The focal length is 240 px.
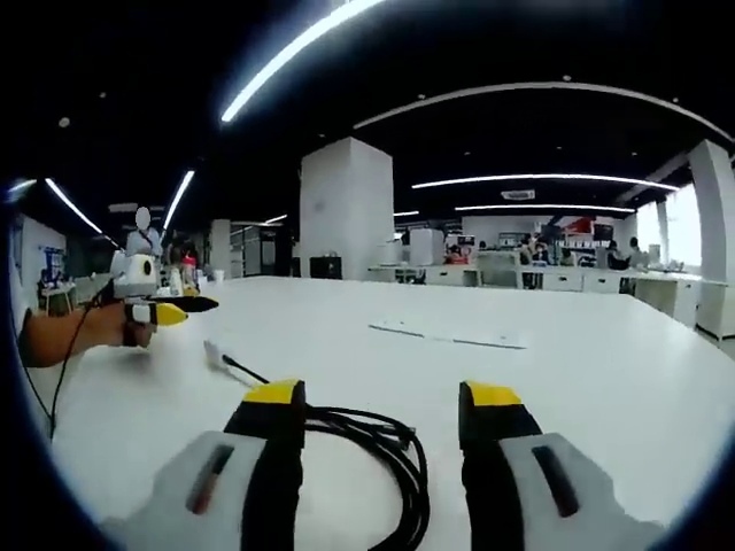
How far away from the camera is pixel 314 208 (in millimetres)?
3322

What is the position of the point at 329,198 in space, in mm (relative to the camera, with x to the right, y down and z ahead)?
(-722, -1133, 3169)

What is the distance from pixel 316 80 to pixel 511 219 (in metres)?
4.843

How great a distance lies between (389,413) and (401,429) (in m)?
0.034

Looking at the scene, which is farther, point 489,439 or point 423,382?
point 423,382

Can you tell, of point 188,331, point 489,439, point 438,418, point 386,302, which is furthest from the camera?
point 386,302

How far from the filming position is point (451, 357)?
310mm

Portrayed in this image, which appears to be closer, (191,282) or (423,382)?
(423,382)

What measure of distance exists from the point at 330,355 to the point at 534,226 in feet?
19.153

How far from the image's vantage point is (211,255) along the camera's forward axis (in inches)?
196.24

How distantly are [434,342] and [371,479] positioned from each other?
0.885 ft

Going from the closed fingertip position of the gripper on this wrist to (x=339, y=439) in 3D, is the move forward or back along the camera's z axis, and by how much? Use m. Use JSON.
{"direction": "forward", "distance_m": 0.033}

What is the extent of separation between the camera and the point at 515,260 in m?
1.660

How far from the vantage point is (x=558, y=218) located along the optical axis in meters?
4.524

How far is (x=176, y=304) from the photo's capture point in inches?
10.69

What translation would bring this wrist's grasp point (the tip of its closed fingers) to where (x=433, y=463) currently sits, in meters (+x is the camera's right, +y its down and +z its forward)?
(0.025, 0.072, 0.003)

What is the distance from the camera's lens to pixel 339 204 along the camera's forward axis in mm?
3088

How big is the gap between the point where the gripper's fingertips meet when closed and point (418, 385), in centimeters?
13.6

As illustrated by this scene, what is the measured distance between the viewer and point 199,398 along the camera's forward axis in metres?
0.183

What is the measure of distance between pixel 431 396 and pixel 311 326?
322mm

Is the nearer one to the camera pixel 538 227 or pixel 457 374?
pixel 457 374

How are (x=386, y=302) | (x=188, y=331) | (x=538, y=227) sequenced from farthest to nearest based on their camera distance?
(x=538, y=227) → (x=386, y=302) → (x=188, y=331)

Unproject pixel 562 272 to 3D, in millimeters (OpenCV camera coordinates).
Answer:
(1643, -67, 1760)

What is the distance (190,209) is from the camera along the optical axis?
14.457 ft

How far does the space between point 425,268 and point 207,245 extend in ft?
17.819

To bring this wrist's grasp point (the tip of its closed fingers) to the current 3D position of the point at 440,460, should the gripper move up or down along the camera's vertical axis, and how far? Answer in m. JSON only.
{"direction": "down", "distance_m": 0.072}

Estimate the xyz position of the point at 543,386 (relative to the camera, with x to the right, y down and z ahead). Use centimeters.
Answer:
(17.6, 11.5, 20.1)
